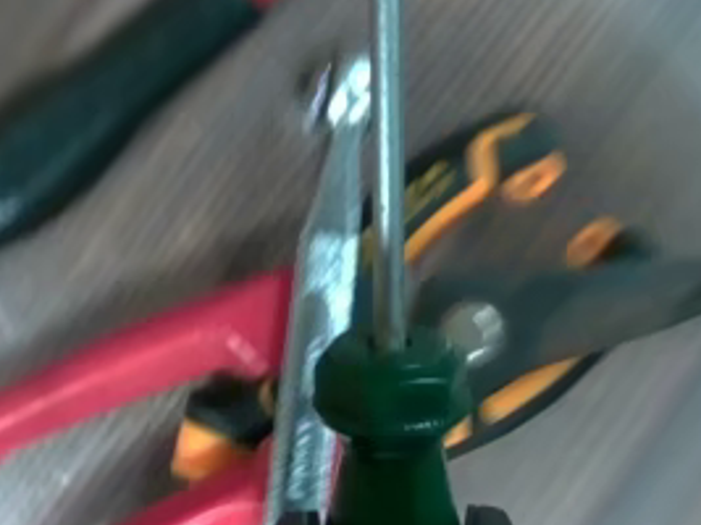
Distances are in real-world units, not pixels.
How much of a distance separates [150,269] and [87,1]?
56mm

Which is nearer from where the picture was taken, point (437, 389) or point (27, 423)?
point (437, 389)

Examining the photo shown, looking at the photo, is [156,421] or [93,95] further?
[156,421]

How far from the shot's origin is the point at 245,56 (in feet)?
0.59

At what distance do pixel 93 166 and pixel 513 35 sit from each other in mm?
94

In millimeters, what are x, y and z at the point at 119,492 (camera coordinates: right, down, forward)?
(-49, 49, 187)

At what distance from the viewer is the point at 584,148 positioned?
0.635 feet

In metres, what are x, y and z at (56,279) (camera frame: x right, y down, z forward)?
(-0.061, 0.004, 0.181)

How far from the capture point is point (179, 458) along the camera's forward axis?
0.562ft

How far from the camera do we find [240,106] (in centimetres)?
18.2

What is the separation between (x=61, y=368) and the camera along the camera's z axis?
163 millimetres

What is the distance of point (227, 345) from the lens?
0.16 metres

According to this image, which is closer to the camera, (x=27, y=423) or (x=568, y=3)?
(x=27, y=423)

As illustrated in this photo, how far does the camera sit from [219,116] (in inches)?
7.17

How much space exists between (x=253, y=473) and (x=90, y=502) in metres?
0.05

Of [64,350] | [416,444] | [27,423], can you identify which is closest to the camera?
[416,444]

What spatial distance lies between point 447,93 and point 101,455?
0.356ft

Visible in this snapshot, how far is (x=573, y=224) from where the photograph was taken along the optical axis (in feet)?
0.64

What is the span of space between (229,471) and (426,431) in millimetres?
86

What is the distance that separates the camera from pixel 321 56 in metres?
0.18

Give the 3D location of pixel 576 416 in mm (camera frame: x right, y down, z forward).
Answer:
(54, 36, 200)

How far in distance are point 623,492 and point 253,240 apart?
0.11 m

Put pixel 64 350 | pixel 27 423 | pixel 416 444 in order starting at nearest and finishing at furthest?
pixel 416 444 < pixel 27 423 < pixel 64 350
